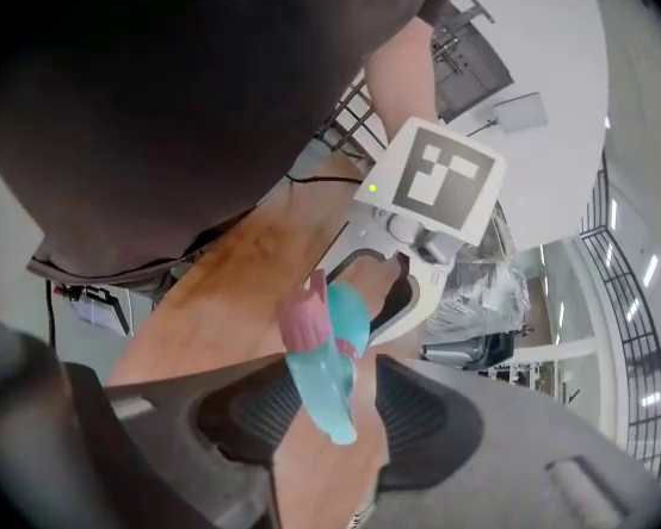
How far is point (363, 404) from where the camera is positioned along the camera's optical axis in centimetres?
33.4

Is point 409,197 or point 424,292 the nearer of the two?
point 409,197

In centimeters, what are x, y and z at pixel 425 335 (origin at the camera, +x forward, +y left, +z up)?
(109.0, -64.2, -48.7)

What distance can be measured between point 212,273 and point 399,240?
0.27 meters

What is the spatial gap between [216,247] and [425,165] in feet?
0.98

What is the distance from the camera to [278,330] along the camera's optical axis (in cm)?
28.8

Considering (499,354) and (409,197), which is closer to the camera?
(409,197)

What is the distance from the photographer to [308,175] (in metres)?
0.41

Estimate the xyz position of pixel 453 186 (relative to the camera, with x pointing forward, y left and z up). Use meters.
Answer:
(0.090, -0.074, 0.048)

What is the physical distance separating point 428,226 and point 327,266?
95mm

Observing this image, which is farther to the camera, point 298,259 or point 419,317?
point 298,259

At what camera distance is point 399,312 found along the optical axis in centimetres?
16.3

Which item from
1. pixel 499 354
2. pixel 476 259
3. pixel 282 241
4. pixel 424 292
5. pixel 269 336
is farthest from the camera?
pixel 499 354

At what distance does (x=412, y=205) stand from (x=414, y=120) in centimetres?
5.1

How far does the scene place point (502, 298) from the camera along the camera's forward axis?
0.62m

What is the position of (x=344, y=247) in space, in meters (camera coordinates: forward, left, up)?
(0.158, -0.012, 0.015)

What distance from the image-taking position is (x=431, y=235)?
115 millimetres

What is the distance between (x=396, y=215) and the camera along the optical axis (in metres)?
0.13

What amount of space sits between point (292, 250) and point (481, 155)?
313mm

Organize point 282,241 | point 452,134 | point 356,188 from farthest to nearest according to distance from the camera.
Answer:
point 356,188 → point 282,241 → point 452,134

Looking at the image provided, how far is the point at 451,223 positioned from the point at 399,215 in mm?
40

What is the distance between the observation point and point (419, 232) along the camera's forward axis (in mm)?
127

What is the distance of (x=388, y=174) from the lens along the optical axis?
0.10 m
